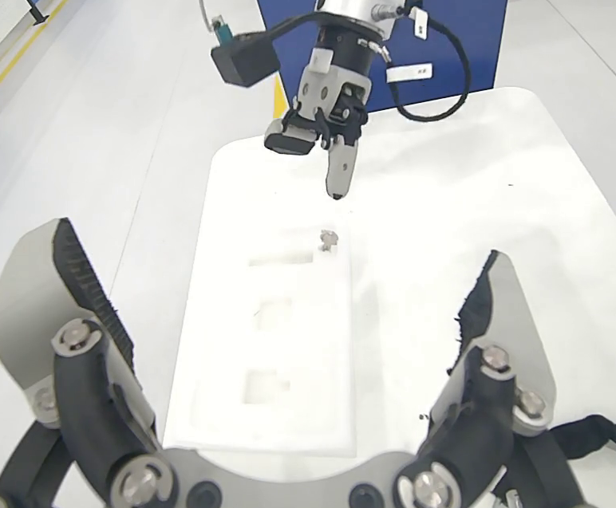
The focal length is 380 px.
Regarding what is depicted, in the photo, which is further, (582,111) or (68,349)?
(582,111)

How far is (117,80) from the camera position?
2294 millimetres

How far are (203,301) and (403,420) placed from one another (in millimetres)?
289

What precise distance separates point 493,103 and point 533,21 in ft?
5.093

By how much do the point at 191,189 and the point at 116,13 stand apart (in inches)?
96.67

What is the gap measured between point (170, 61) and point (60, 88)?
2.796ft

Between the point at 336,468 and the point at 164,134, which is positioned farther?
the point at 164,134

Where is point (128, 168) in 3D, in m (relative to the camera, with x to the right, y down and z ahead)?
(-0.862, -0.410, 1.768)

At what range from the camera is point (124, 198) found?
5.448 feet

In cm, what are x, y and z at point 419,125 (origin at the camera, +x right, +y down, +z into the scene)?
(19.6, -22.5, 66.7)

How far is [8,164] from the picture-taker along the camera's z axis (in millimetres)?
2055

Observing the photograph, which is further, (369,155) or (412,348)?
(369,155)

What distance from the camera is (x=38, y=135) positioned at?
7.056 feet

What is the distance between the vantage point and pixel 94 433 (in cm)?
6.8

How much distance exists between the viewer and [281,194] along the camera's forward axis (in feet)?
2.121

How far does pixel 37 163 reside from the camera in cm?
199.3

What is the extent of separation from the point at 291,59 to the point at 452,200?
0.401 m

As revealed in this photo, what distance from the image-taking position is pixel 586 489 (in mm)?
353

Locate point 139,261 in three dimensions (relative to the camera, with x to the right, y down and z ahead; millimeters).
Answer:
(-653, 29, 1447)

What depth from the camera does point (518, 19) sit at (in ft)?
5.803

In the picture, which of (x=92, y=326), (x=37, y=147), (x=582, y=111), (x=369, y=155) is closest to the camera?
(x=92, y=326)

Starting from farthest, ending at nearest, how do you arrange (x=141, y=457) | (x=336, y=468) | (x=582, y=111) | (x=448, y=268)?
(x=582, y=111), (x=448, y=268), (x=336, y=468), (x=141, y=457)

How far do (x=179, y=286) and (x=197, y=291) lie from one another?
87.1cm
